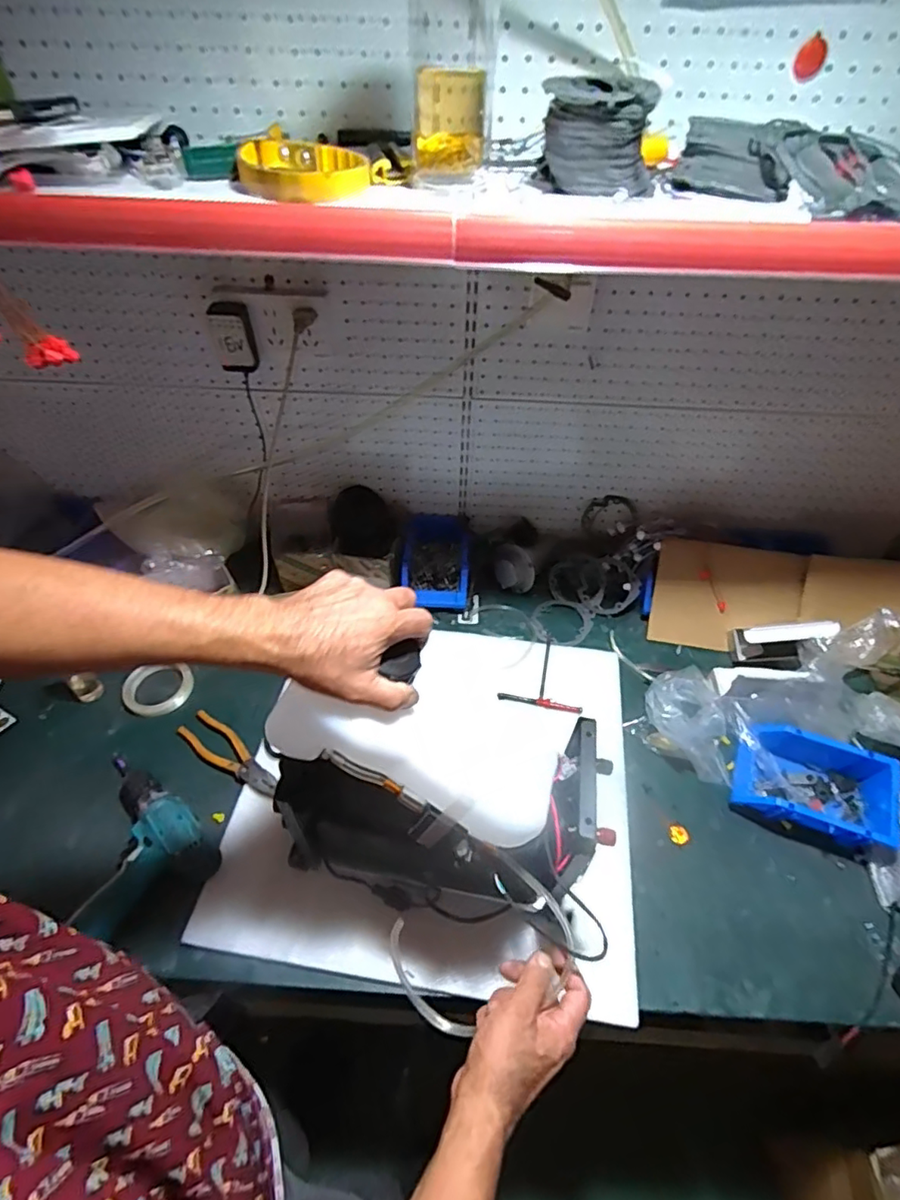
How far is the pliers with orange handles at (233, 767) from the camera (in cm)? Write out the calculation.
Edge pixels: (179, 727), (275, 790)
Physical span: about 16.7 cm
Apparent span = sqrt((275 - 179)^2 + (790 - 727)^2) = 115 px
Focal length: about 560 px
Depth = focal length * physical span / apparent span = 560 * 16.7 / 115 = 81.3 cm
